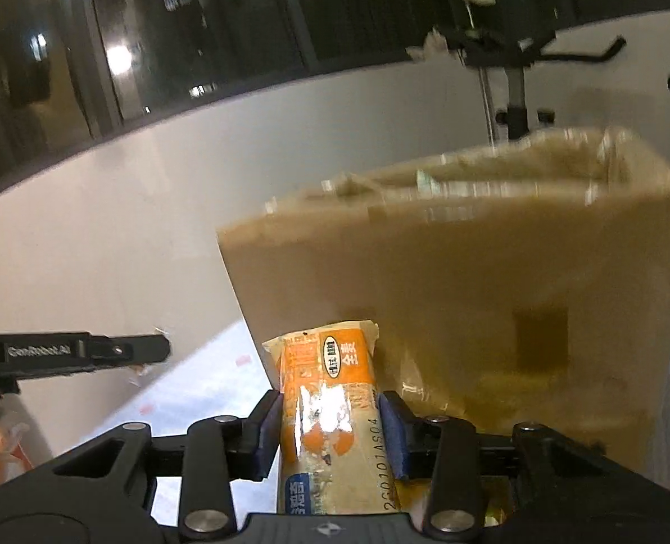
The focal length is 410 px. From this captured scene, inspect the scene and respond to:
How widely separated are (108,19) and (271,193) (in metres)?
0.880

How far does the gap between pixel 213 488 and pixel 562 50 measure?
4.871 feet

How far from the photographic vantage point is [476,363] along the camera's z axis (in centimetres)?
21.1

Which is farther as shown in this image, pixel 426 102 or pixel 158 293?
pixel 426 102

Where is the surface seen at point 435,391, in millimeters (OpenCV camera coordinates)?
(58, 69, 232)

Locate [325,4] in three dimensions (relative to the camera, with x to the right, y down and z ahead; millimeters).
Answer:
(-32, -1010, 1349)

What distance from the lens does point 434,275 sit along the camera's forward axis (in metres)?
0.205

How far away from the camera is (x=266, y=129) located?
1215 millimetres

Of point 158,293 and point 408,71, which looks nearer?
point 158,293

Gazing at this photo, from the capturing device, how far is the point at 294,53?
134.9 centimetres

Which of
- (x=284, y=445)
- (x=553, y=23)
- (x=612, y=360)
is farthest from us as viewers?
(x=553, y=23)

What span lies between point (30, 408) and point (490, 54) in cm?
169.9

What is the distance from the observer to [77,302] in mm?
1076

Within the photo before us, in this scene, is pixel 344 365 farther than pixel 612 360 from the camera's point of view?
No

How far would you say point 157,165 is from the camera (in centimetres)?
111.2

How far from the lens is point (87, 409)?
111.0 cm

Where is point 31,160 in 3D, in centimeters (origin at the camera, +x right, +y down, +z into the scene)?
(-99.1, -38.2, 107.8)

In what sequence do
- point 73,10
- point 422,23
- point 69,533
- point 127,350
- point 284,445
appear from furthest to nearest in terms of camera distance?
point 422,23
point 73,10
point 127,350
point 284,445
point 69,533

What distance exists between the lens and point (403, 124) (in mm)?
1377

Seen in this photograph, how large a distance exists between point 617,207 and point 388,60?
1476 millimetres

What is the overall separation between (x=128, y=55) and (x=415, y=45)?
1.068 m

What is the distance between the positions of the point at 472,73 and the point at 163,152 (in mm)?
1171

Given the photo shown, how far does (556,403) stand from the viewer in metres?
0.191
